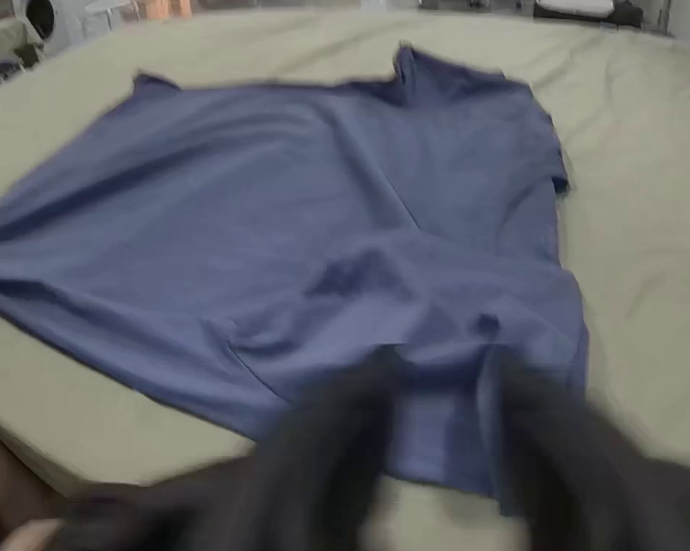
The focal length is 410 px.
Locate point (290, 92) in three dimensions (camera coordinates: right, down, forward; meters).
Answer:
(-0.084, -0.248, 0.540)

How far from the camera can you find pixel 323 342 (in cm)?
25.6

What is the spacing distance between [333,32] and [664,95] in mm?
676

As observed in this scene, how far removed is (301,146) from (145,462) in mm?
336

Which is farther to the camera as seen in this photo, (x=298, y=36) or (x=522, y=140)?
(x=298, y=36)

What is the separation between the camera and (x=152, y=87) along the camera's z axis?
0.579 m

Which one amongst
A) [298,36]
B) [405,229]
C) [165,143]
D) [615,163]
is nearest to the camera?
[405,229]

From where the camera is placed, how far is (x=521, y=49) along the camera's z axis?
66.2cm

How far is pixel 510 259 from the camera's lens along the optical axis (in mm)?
280

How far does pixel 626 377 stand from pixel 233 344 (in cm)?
24.2

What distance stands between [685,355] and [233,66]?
0.752m

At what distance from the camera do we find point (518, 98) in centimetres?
46.6

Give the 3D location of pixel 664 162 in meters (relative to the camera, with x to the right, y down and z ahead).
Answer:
(0.358, -0.113, 0.358)

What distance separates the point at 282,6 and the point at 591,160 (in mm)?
4220

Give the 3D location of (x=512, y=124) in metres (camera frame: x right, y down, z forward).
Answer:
(0.190, -0.170, 0.424)

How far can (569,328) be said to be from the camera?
0.231 m

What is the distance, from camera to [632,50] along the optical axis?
667mm

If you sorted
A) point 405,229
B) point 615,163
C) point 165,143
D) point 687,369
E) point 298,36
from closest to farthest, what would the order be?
point 687,369
point 405,229
point 615,163
point 165,143
point 298,36

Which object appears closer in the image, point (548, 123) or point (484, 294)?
point (484, 294)

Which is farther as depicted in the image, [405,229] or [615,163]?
[615,163]

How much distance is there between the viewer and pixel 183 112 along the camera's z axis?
1.726 feet

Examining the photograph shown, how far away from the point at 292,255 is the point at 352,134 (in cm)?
17.7

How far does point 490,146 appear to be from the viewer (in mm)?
397
